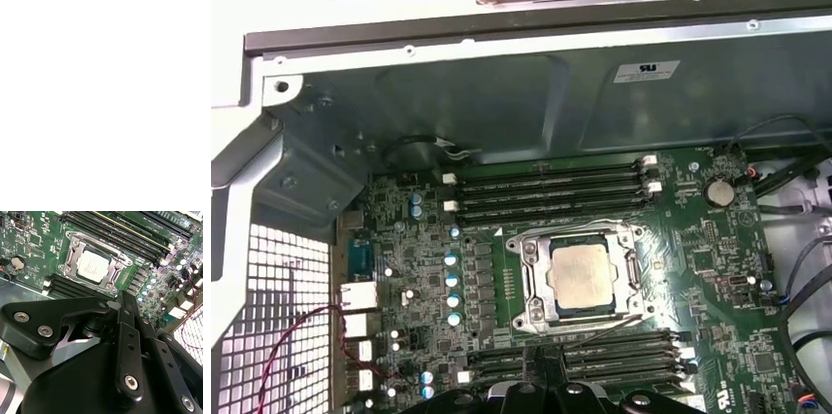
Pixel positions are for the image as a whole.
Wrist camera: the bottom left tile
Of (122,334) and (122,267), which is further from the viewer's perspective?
(122,267)

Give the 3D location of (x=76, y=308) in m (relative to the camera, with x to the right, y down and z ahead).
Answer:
(-0.015, -0.003, 0.101)

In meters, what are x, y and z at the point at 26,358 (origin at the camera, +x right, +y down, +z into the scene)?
(-0.032, 0.020, 0.074)

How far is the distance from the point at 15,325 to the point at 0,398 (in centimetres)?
33.6

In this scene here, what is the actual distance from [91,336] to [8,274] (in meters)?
0.238

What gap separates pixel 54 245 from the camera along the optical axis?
0.251m

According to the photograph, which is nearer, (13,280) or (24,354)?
(24,354)

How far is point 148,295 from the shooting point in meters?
0.280

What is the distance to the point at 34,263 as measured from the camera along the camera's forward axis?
0.278 meters

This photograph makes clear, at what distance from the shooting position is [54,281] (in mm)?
289

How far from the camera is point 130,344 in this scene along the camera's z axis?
8.5 cm

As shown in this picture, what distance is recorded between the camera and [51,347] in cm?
7.4

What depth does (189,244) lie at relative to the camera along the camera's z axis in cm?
21.6

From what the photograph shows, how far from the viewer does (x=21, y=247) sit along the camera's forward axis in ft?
0.864

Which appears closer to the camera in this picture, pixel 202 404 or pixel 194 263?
pixel 202 404

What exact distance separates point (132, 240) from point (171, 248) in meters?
0.052

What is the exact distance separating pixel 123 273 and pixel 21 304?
200 millimetres
